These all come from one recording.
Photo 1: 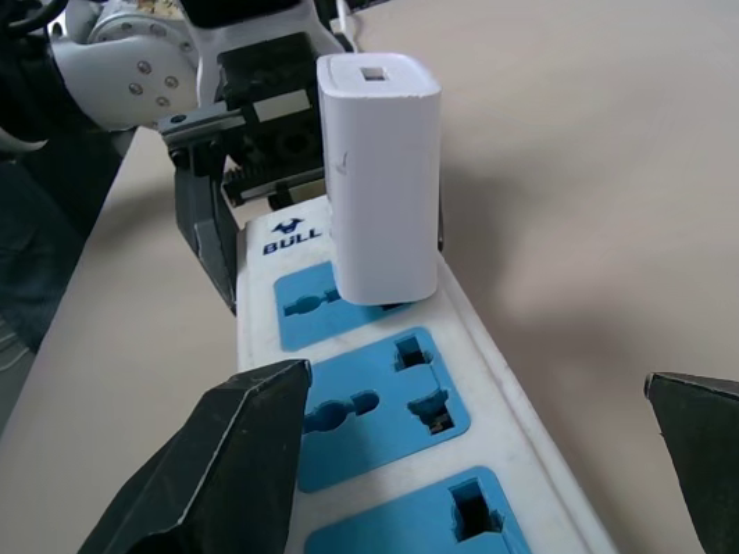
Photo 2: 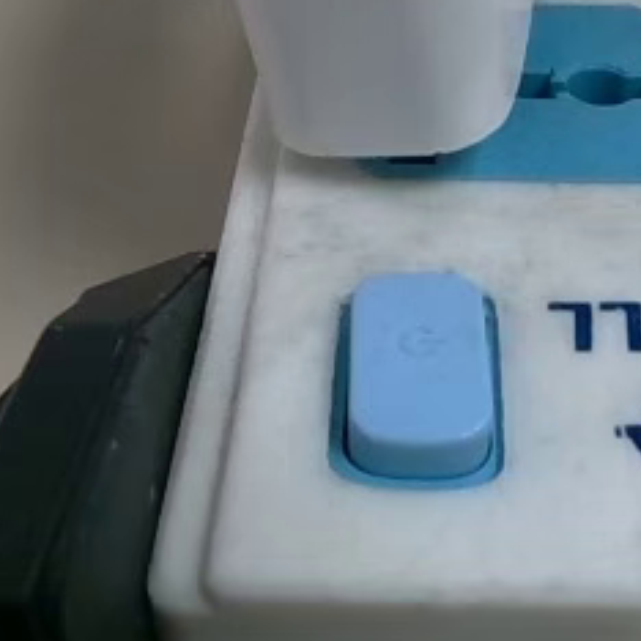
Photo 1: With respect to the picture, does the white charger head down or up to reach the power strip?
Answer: down
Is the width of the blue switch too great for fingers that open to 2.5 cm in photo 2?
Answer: No
